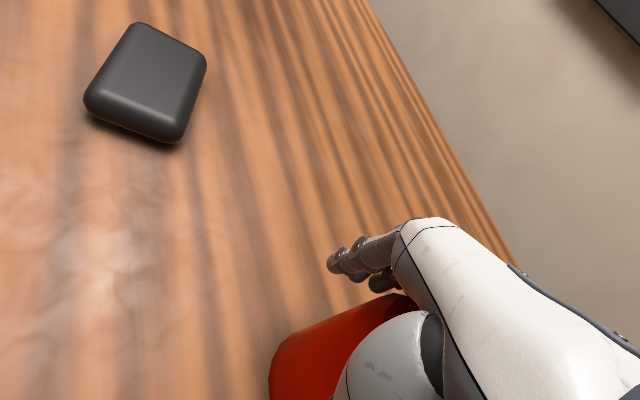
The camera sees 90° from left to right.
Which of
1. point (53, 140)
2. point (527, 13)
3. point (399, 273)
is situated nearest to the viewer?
point (399, 273)

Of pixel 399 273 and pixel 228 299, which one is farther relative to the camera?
pixel 228 299

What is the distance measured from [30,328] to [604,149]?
4.206ft

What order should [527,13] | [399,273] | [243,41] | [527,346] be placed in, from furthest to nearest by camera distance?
[527,13] → [243,41] → [399,273] → [527,346]

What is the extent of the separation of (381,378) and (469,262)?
43mm

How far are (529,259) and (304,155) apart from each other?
1044 millimetres

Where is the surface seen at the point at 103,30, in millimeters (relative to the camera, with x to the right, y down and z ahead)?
(-216, -169, 321)

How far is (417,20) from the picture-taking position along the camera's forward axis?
4.733 feet

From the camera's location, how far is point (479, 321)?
0.077 metres

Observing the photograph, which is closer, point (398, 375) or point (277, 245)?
point (398, 375)

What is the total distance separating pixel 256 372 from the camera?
24.3cm

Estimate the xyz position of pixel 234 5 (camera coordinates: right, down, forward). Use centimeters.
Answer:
(-12.8, -29.2, 48.3)

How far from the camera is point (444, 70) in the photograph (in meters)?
1.341

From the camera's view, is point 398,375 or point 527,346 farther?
point 398,375

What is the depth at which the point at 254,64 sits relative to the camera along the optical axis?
437 millimetres

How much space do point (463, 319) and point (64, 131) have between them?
0.991ft

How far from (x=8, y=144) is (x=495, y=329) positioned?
12.07 inches

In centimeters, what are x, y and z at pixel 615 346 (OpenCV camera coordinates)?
(6.0, 3.0, 6.6)

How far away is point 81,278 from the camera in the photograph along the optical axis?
21.0cm

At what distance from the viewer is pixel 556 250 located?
103.8cm

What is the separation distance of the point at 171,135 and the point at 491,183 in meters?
1.192

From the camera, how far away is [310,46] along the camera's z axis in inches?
21.89

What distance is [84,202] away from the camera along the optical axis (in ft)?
0.767
